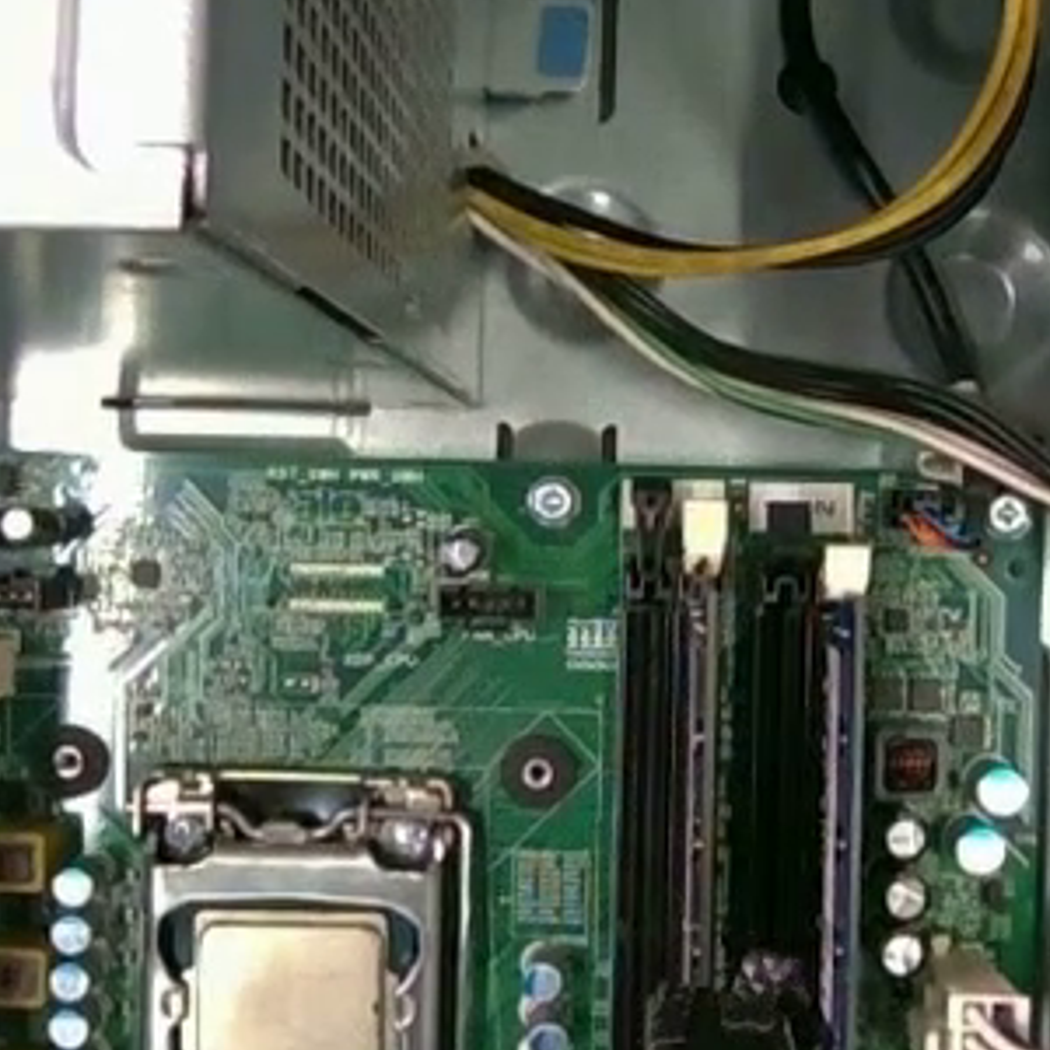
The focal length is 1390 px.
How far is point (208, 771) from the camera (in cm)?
21.9
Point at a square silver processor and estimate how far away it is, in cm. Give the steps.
Position in the image: (292, 1041)
Opposite edges: (190, 1015), (386, 1015)
Span in pixels = 386 - 190 = 196 px
Physical span ≈ 3.1 cm
Distance = focal length × physical span / span in pixels = 1390 × 3.1 / 196 = 22.0 cm
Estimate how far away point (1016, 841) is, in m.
0.222
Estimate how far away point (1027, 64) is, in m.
0.165
